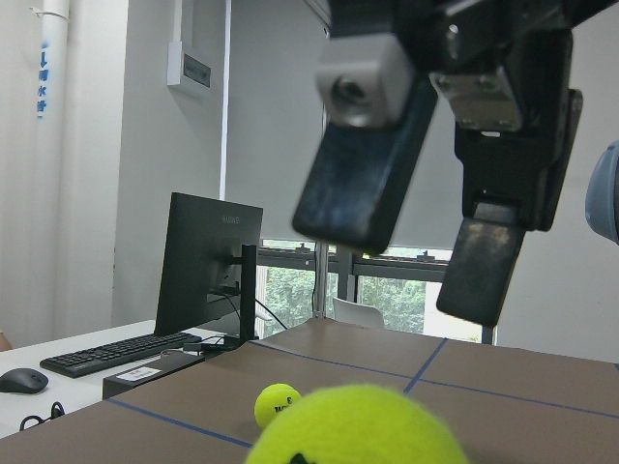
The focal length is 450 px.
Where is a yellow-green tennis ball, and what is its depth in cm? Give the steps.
Pixel: (276, 396)
Opposite edges: (255, 416), (290, 386)
Size in the image = sqrt((290 - 255)**2 + (416 - 386)**2) = 46 px
Real size ~ 6.1 cm
Depth = focal length * real size / size in the image = 450 * 6.1 / 46 = 59.7 cm
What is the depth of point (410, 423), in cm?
13.0
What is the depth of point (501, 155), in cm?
16.3
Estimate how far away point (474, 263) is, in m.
0.17
